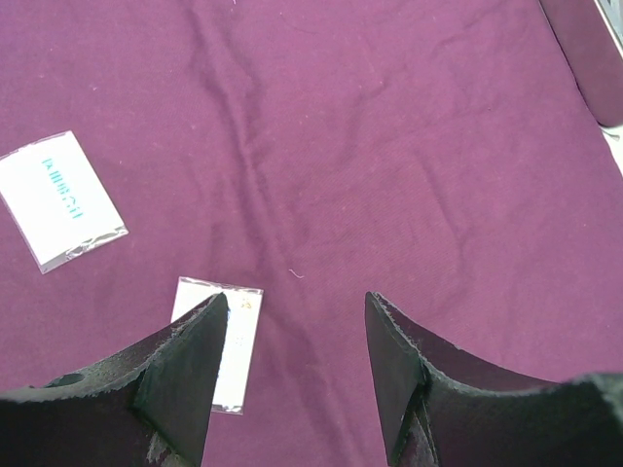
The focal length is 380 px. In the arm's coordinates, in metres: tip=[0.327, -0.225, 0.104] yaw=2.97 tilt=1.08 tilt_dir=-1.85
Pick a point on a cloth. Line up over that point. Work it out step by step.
Cloth: pixel (316, 153)
Going straight down, the gripper lands at: (273, 308)
Offset right in the picture ≈ 0.026 m
Offset up in the picture ≈ 0.106 m
Picture right, in the arm's axes = (cos(yaw), sin(yaw)) = (cos(2.97), sin(2.97)) = (-0.985, 0.171)
Picture up, in the arm's axes = (-sin(yaw), cos(yaw)) = (-0.171, -0.985)
Move = offset right × picture right + offset up × picture up = 0.026 × (-0.985, 0.171) + 0.106 × (-0.171, -0.985) = (-0.044, -0.100) m
New position = tip + move = (0.327, -0.225) + (-0.044, -0.100) = (0.283, -0.325) m
Length of the move = √((-0.044)² + (-0.100)²) = 0.109 m
Lined up already (within 0.02 m)? 0.109 ≥ 0.02, so no
